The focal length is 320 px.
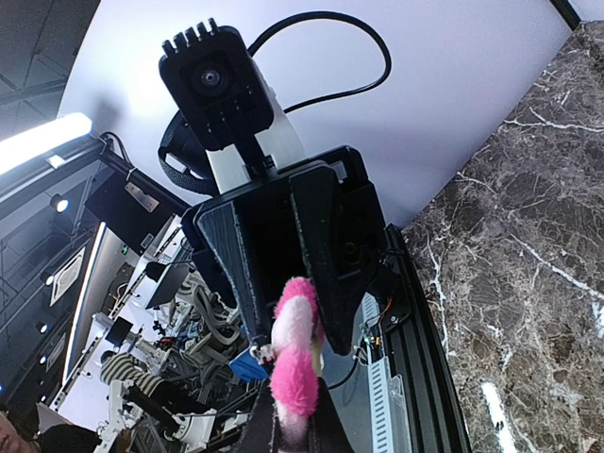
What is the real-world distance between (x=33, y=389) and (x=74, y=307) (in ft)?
5.56

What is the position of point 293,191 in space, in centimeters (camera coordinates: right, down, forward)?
(0.0, -1.5, 13.6)

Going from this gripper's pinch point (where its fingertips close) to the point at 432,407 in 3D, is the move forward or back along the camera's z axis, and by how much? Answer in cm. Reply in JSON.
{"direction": "back", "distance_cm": 2.2}

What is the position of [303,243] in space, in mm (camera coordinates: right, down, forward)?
(4, 6, 118)

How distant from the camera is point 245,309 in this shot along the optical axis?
0.352 ft

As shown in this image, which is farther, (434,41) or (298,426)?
(434,41)

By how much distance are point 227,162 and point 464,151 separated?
0.65 meters

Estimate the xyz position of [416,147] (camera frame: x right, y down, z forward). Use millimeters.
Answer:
(270, -174, 660)

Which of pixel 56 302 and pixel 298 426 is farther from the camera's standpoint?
pixel 56 302

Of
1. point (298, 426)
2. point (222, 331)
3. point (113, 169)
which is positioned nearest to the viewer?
point (298, 426)

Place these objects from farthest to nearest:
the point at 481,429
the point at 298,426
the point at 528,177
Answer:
the point at 528,177, the point at 481,429, the point at 298,426

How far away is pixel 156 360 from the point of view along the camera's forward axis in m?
2.85

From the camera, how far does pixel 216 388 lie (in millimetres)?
2975

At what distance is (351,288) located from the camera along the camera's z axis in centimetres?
13.3

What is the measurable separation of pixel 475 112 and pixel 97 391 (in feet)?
11.28

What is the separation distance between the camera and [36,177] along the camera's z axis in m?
0.50

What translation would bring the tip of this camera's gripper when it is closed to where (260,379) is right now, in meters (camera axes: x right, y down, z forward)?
(-0.093, 0.385, 0.759)

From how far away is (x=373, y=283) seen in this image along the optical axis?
0.59 meters

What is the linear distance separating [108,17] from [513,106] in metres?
0.97

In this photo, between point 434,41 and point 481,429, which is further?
point 434,41

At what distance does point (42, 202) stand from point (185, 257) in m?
3.30

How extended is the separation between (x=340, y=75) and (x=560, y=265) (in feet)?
1.74

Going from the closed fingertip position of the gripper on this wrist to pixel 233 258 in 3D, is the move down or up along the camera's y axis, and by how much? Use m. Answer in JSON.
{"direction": "up", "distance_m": 0.040}

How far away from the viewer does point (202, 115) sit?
0.13 metres

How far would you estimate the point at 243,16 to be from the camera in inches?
22.35

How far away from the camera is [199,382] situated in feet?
10.25

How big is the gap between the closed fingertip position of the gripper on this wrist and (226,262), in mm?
56
